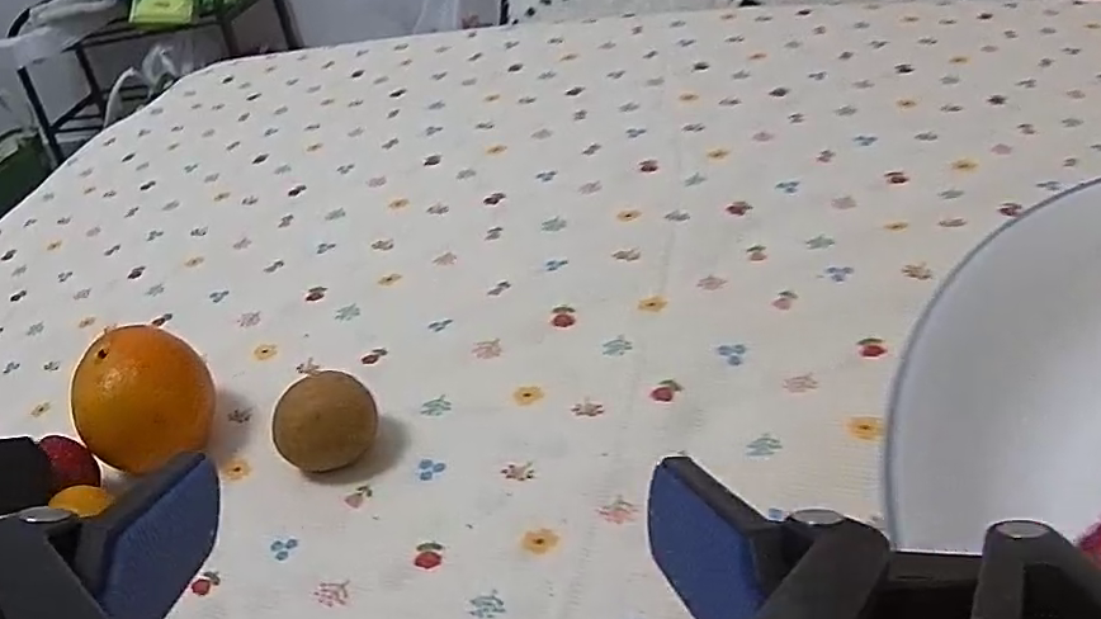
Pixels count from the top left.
**Question:** Would cropping away the right half of this picture keep the brown round fruit @ (322, 426) in view?
**Answer:** yes

**Question:** If this photo were flipped horizontally, which side of the large orange @ (138, 387) would the brown round fruit @ (322, 426) appear on, left or right?
**Answer:** left

